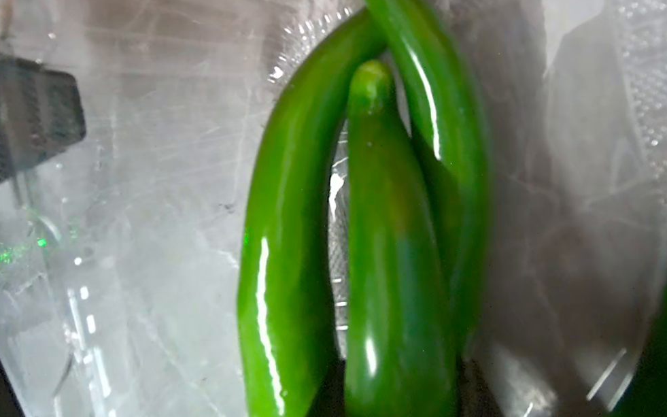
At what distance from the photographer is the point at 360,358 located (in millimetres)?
78

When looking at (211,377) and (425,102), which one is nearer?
(425,102)

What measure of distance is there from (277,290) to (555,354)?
2.43 inches

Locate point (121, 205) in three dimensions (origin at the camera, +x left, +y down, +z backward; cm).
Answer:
(7.4, -0.3, -18.0)

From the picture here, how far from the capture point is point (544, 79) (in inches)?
3.46

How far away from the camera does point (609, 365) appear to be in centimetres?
9.5

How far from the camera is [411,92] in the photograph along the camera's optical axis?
0.087 meters

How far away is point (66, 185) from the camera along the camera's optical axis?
197 mm

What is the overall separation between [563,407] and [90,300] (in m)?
0.174

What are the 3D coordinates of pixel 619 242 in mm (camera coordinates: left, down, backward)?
(-58, 6, -87)

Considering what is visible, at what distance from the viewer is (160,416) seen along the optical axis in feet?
0.622

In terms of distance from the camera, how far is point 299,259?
0.097m

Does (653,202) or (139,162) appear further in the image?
(139,162)

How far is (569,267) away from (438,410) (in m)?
0.042

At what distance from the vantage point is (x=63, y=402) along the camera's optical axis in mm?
227

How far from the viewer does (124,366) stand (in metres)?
0.197

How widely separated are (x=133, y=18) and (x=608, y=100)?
14.7 cm

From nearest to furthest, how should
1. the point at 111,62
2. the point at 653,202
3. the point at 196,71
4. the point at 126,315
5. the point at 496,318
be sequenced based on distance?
1. the point at 653,202
2. the point at 496,318
3. the point at 196,71
4. the point at 111,62
5. the point at 126,315

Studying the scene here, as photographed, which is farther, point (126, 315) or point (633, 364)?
point (126, 315)

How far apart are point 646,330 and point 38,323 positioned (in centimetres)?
23.3

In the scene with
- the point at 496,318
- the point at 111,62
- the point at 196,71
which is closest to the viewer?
the point at 496,318

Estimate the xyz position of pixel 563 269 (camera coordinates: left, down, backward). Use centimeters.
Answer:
(-5.0, 1.2, -9.5)
